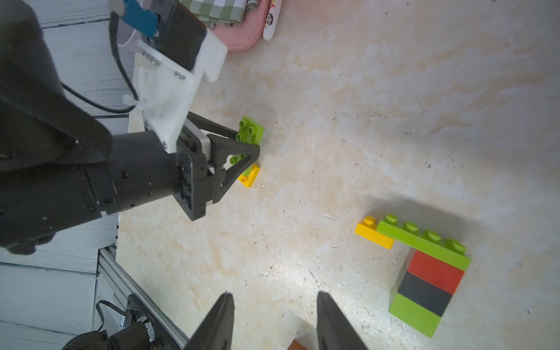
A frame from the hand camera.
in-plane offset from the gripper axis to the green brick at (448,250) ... Right by 13 cm / down by 2 cm.
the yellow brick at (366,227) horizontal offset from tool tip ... Right by 8 cm.
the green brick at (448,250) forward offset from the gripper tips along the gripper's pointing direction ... 5 cm.
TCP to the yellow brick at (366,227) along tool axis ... 8 cm.
